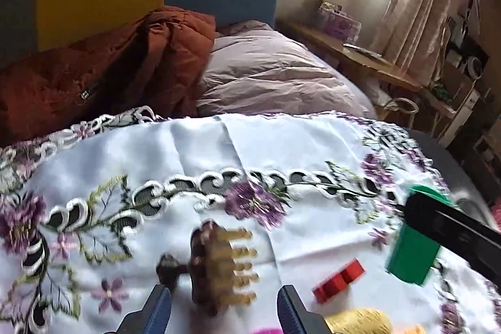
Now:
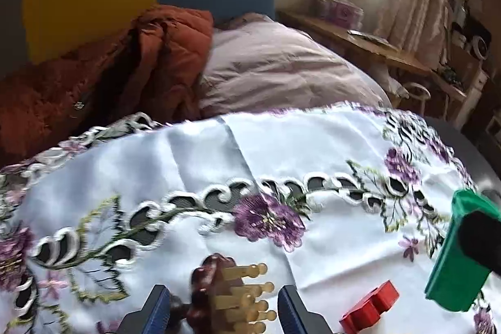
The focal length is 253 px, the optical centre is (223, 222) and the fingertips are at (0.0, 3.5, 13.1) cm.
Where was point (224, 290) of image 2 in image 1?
[218, 248]
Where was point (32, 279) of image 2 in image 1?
[42, 242]
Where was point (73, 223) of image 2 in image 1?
[84, 195]
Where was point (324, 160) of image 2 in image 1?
[306, 159]
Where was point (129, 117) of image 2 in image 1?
[135, 108]
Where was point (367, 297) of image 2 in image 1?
[337, 271]
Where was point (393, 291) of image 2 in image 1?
[359, 268]
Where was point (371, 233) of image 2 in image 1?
[344, 223]
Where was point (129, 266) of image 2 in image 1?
[134, 234]
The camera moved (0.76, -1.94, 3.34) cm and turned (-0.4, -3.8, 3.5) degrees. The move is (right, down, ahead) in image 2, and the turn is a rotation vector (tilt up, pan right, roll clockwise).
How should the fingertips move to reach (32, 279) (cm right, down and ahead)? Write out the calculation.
Same point in image 1: (42, 242)
Lens distortion: too large to triangulate
Estimated depth ≈ 15.3 cm
Right of the camera ≈ -15.0 cm
Down from the camera ≈ 4.4 cm
From the fingertips = (right, down, depth) − fingertips = (-15.0, 4.4, 15.3) − (0.0, 3.5, 13.1) = (-15.0, 0.9, 2.2) cm
Between the fingers? no
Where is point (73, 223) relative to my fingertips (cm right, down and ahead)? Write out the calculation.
Same point in image 1: (84, 195)
Lens distortion: noticeable, but triangulation still works here
With the camera's turn undone = (84, 195) rotated by (0.4, 3.8, -3.5) degrees = (104, 202)
Disparity in x = 104 − 73 = 31 px
Pixels from centre = 104 − 223 = -119 px
Depth = (focal length × move right − pixels from centre × move ahead) / disparity = (253 × 0.76 − (-119) × 3.34) / 31 = (192.28 − (-397.46)) / 31 = 589.74 / 31 = 19.0 cm
Right of the camera ≈ -12.9 cm
Down from the camera ≈ 0.0 cm
From the fingertips = (right, down, depth) − fingertips = (-12.9, 0.0, 19.0) − (0.0, 3.5, 13.1) = (-12.9, -3.5, 5.9) cm
Between the fingers? no
